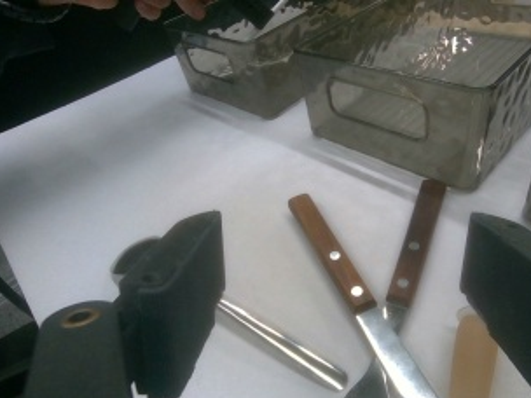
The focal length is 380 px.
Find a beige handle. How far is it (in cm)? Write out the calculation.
Position in the image: (474, 351)
Endpoints: (454, 364), (493, 370)
Size in the image = sqrt((493 - 454)^2 + (370 - 364)^2) = 39 px
True size ≈ 1.6 cm
Depth = focal length * true size / size in the image = 380 * 1.6 / 39 = 15.6 cm
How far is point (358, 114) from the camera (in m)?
0.29
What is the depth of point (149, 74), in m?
0.51
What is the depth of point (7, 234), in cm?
30.8
